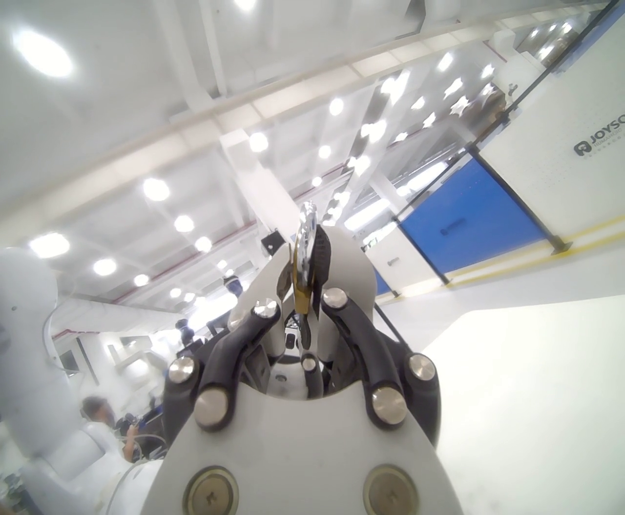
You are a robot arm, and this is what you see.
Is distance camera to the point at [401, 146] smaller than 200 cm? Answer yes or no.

No

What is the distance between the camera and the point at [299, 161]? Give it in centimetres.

~407.4 cm

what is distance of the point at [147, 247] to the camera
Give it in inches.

~150.7 in

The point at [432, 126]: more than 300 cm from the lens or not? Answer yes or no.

Yes

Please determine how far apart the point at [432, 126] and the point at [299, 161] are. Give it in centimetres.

~319.2 cm

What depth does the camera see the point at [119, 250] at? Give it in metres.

~3.505 m

